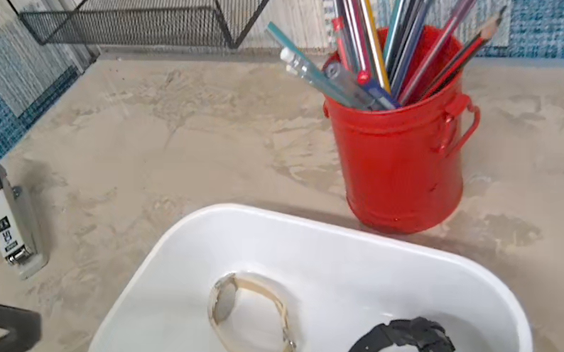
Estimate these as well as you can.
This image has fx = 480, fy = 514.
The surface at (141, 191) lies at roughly 20.2 in from the camera.
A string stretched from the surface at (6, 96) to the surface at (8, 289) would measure 14.7 in.
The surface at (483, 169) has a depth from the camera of 16.2 in.
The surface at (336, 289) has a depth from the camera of 14.1 in.
